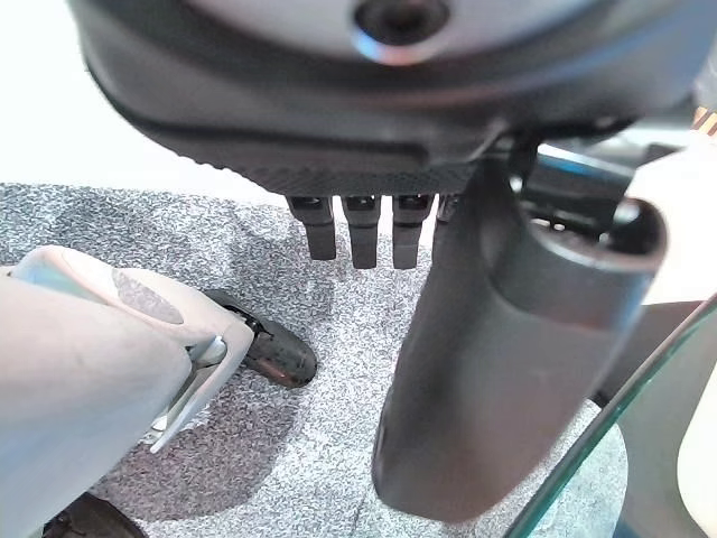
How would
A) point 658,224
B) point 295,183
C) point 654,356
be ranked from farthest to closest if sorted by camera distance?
point 654,356
point 295,183
point 658,224

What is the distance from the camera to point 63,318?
111mm

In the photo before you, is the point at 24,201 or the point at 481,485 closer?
the point at 481,485

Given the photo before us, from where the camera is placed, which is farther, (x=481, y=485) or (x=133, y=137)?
(x=133, y=137)

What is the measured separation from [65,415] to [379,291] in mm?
442

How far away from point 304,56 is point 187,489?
550mm

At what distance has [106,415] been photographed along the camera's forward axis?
0.119 meters

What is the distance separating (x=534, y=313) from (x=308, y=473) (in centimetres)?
51.1

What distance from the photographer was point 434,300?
6.8 centimetres

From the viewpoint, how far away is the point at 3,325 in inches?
3.64

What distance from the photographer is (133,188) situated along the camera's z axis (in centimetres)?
45.2

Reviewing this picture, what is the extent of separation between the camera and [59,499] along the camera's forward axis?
0.107 meters

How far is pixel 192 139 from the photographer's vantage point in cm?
6.1

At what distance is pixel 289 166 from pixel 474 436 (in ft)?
0.227

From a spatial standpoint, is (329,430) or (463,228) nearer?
(463,228)

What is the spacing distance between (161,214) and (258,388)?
271mm

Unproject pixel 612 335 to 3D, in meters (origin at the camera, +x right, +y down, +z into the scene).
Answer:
(0.047, 0.010, 0.067)

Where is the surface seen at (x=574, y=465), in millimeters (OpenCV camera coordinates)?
(119, 109, 203)

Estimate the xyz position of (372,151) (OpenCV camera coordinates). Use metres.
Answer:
(0.000, -0.023, 0.060)

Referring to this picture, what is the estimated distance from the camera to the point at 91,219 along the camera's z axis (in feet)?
1.426

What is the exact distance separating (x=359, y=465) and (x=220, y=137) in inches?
21.07

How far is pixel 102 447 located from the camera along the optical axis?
121mm

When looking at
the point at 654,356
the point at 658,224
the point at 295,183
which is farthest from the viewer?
the point at 654,356
